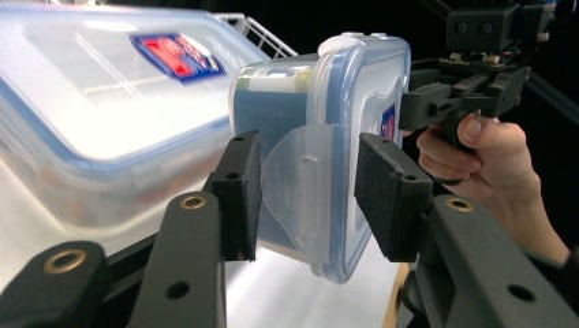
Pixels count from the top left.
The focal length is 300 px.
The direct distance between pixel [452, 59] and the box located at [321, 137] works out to 20.7 cm.
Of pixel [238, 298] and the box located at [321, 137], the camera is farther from pixel [238, 298].
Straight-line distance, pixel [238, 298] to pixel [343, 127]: 34.8 cm.
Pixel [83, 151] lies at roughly 13.1 cm from the camera.
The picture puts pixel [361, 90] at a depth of 12.1 cm.
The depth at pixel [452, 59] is 25.5 cm.
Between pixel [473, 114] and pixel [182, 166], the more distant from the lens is pixel [473, 114].
